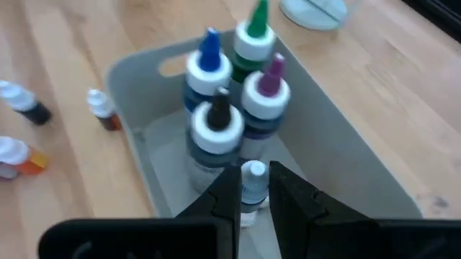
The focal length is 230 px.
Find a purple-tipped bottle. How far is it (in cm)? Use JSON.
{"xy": [266, 94], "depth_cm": 13.8}
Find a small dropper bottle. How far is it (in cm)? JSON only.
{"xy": [18, 97], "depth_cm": 18.7}
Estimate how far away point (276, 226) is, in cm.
8.9
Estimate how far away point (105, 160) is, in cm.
20.8
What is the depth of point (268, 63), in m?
0.181
